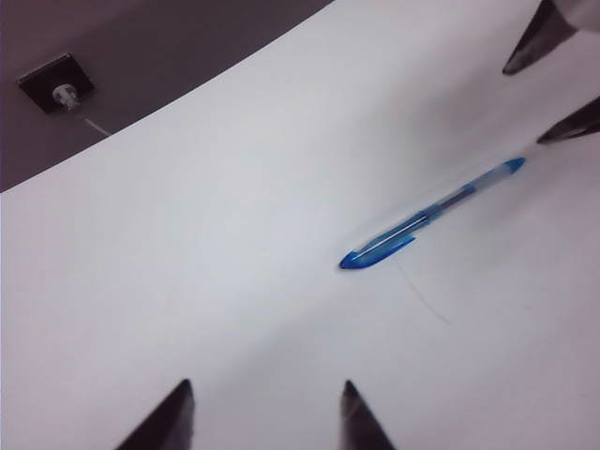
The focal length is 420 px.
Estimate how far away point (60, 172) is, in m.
0.286
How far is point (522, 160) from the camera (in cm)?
30.2
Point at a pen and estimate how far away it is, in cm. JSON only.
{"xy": [378, 248], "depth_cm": 27.9}
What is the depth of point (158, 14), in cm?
64.0
